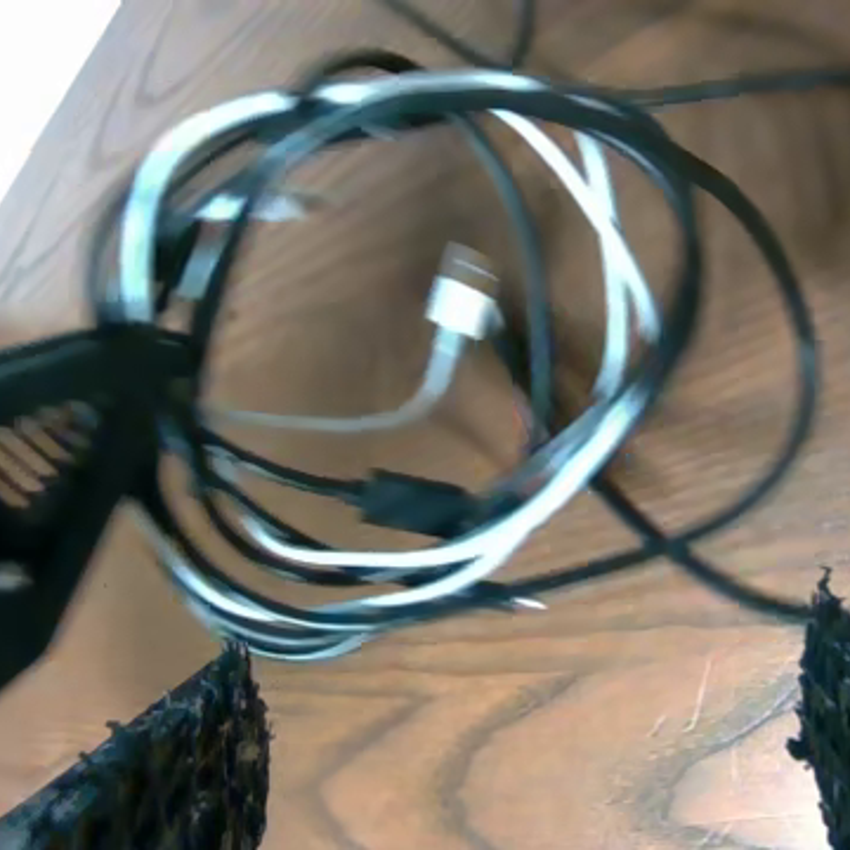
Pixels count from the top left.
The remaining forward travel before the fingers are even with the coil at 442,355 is 0.226 meters.
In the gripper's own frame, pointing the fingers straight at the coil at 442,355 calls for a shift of 0.027 meters left and 0.035 meters down.
